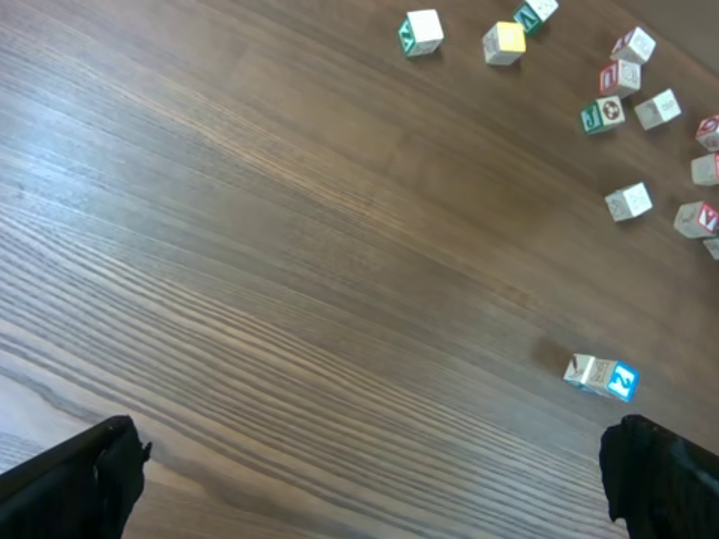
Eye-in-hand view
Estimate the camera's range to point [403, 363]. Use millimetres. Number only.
454

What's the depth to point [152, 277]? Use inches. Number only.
16.0

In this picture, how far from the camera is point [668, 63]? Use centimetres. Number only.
57.7

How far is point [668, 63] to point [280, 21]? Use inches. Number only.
18.5

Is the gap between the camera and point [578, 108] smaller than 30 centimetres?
no

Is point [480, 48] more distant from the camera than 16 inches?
yes

